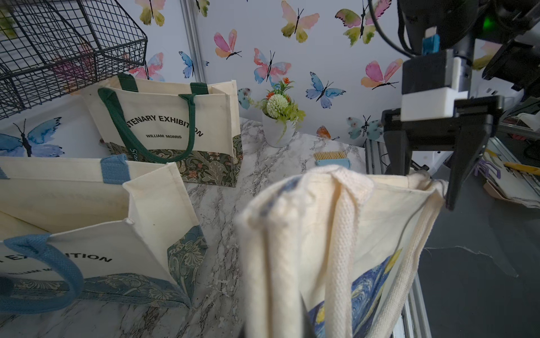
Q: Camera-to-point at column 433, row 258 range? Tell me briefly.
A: Estimated at 44.7 cm.
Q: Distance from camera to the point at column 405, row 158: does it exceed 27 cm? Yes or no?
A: no
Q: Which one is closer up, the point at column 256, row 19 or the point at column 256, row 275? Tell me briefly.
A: The point at column 256, row 275 is closest.
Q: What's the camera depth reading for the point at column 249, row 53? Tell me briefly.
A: That's 69.4 cm.
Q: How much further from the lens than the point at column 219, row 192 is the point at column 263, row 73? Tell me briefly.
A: Close to 19.3 cm.
